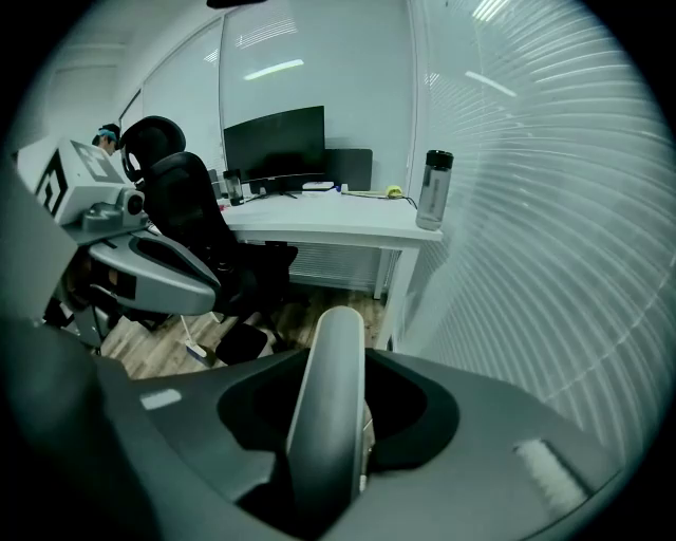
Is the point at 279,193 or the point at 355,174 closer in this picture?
the point at 355,174

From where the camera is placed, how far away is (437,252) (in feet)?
1.70

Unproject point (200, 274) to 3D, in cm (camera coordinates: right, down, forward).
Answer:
(-11.4, 0.4, 10.8)

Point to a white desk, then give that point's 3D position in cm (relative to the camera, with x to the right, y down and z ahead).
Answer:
(338,227), at (0.4, -11.4, 42.6)

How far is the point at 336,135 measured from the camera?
74.0cm

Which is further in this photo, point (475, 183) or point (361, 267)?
point (361, 267)

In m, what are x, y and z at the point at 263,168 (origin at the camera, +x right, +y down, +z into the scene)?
(-0.419, -0.575, 0.769)

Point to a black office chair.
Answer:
[185,212]

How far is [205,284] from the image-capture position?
10.0 cm

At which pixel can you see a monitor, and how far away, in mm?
(276, 143), 687 mm

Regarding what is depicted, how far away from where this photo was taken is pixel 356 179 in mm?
825

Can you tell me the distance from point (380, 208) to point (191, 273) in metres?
0.60

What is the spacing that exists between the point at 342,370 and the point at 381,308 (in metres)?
1.20

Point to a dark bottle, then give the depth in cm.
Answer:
(433, 191), 34.2 cm

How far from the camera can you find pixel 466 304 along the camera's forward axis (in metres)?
0.33

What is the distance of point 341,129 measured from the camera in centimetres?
71.5

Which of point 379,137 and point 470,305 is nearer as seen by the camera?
point 470,305

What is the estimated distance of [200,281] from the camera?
98 millimetres

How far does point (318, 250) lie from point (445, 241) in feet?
3.00

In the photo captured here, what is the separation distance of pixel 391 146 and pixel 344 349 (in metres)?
1.00

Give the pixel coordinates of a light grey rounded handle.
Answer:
(333, 413)

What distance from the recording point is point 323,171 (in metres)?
0.75
